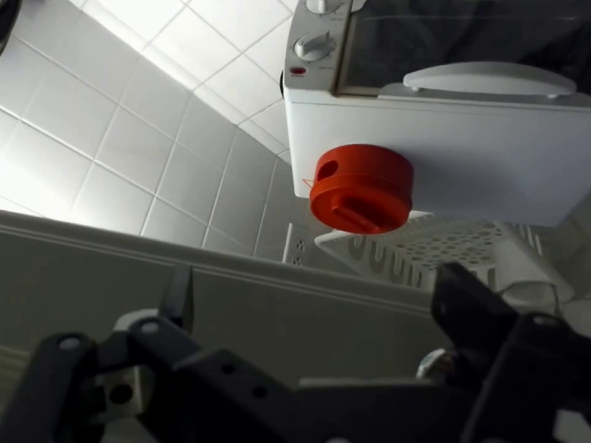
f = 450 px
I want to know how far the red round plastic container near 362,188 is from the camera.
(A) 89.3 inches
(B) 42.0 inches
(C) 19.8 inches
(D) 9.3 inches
C
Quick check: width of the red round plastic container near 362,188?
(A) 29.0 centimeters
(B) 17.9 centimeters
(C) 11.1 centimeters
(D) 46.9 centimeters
C
